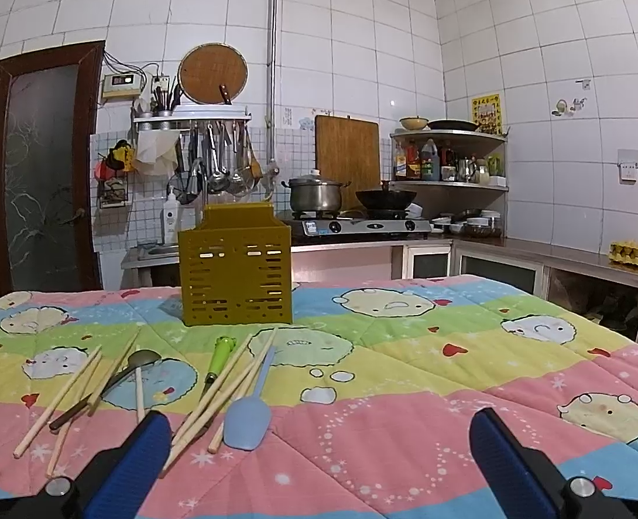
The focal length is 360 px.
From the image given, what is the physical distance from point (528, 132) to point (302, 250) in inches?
62.90

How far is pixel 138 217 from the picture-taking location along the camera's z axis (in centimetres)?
162.7

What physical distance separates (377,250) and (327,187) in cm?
36.7

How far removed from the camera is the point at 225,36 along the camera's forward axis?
1684mm

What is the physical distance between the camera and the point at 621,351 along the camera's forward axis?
0.929 feet

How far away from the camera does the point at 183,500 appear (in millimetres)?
155

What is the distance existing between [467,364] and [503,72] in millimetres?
2344

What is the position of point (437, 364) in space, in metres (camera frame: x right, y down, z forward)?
(0.114, 0.098, 0.323)

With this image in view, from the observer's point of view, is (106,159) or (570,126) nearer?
(106,159)

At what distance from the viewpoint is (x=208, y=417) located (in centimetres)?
23.1

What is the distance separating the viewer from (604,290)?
1.31 metres

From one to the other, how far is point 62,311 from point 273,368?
1.459 feet

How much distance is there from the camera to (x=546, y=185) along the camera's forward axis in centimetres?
177.3

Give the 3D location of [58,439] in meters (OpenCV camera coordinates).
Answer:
(-0.194, 0.124, 0.189)

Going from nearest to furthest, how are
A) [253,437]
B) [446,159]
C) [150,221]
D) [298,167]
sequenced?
1. [253,437]
2. [150,221]
3. [298,167]
4. [446,159]

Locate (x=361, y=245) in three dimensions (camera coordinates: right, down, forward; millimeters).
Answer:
(179, -62, 1521)

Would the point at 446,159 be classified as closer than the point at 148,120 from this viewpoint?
No

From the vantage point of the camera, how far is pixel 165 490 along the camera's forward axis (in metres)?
0.16

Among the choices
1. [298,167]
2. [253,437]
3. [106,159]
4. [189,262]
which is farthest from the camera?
[298,167]

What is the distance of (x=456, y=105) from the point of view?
7.620 feet

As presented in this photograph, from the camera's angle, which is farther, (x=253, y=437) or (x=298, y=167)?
(x=298, y=167)

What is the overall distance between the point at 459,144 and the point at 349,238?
1.16 m

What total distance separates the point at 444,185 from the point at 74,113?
208.7 centimetres
